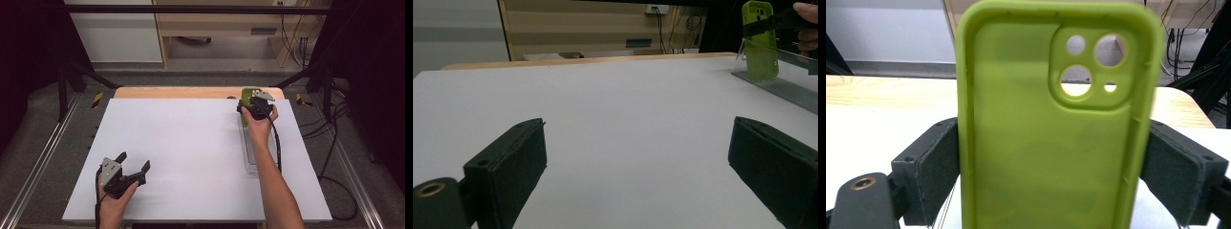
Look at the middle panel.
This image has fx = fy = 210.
Prompt: Can you tell how far pixel (x=733, y=18) is from the camera?
Options: 0.28 m | 0.13 m | 1.30 m | 0.60 m
Response: 1.30 m

Prompt: Is the separation between pixel (x=747, y=74) and the camera under 0.2 m?
Options: No | Yes
Response: No

Prompt: Could you estimate how much farther pixel (x=699, y=74) is from the camera than pixel (x=702, y=158)?
Options: 0.22 m | 0.11 m | 0.15 m
Response: 0.22 m

Prompt: Roughly how much farther back than pixel (x=659, y=78) is pixel (x=674, y=41)?
Options: 3.94 m | 2.24 m | 1.27 m | 0.72 m
Response: 1.27 m

Prompt: If I'm looking through this camera, how far away is pixel (x=764, y=80)?
Options: 0.38 m | 0.08 m | 0.18 m
Response: 0.38 m

Prompt: what is distance between pixel (x=699, y=74) and pixel (x=674, y=41)
Options: 1.36 m | 0.96 m
Response: 1.36 m

